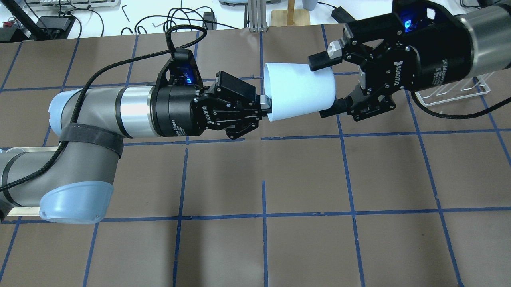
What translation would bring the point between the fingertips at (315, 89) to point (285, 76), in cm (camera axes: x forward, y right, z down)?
-2.7, -4.4, -1.2
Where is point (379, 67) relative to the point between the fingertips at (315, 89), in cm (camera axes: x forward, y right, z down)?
-4.6, 6.6, -1.8
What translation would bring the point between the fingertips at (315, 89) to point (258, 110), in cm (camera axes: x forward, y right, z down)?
1.9, -7.7, 2.5
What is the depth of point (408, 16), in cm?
36.8
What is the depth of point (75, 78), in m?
1.023
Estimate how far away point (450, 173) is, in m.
0.803
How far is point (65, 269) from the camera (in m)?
0.753
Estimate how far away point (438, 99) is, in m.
0.906
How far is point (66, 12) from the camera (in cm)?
128.0
